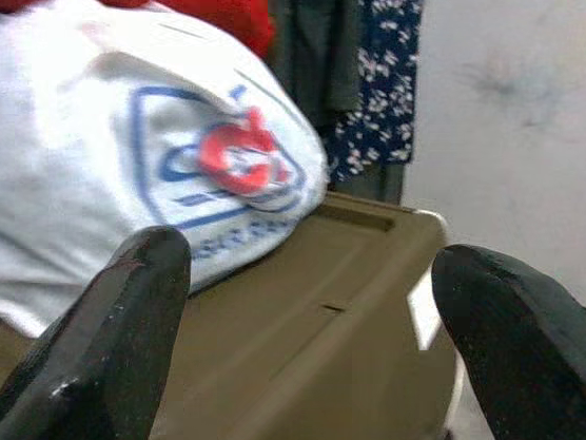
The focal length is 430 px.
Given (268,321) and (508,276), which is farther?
(268,321)

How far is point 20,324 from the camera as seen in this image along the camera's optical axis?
268 millimetres

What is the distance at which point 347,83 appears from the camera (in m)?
0.84

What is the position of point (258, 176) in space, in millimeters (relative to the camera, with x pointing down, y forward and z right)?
(-31, 316, -25)

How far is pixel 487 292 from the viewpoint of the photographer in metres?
0.08

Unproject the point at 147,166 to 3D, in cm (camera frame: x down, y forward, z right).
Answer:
(-3.4, 27.2, -9.3)

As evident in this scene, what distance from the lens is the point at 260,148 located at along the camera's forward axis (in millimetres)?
322

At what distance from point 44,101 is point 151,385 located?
0.759 ft

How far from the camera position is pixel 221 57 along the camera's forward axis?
1.119ft

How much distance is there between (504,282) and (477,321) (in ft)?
0.04

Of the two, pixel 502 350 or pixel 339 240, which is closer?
pixel 502 350

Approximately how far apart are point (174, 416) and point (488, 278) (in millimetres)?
196

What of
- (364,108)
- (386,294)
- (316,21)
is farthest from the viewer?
(364,108)

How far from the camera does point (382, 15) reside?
1.02 meters

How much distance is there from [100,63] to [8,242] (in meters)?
0.12

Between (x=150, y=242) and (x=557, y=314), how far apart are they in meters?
0.07

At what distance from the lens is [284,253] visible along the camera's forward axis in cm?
38.5

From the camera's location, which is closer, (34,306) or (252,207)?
(34,306)

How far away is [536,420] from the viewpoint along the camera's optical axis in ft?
0.21

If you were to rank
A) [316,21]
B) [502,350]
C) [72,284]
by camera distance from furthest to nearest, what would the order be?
[316,21] → [72,284] → [502,350]

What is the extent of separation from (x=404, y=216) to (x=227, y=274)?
187mm

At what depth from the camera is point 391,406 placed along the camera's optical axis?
311 mm

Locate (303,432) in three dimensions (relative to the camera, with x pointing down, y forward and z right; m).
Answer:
(0.117, 0.232, 0.005)
